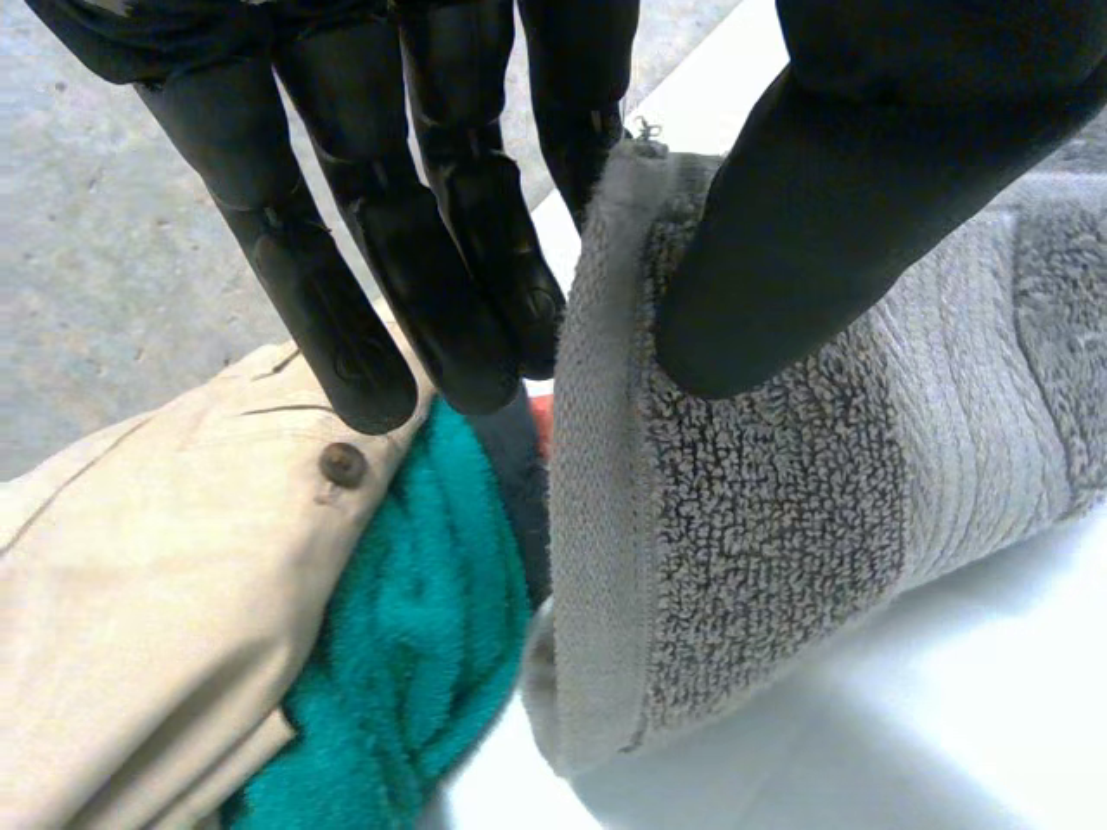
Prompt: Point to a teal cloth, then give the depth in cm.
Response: (407, 642), 22 centimetres

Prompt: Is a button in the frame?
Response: yes

